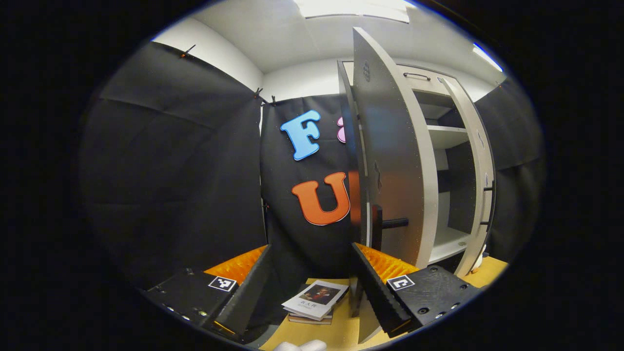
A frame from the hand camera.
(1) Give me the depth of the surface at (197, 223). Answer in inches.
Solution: The surface at (197, 223) sits about 18.5 inches away.
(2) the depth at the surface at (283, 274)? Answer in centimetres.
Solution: Depth: 84.4 centimetres.
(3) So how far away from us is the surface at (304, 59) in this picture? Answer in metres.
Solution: Somewhere near 1.235 metres.
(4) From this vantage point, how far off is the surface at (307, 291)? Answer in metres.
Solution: That's 0.527 metres.
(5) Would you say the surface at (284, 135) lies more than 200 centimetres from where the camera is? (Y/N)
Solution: N
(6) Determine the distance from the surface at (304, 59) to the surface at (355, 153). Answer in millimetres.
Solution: It comes to 1671 millimetres.
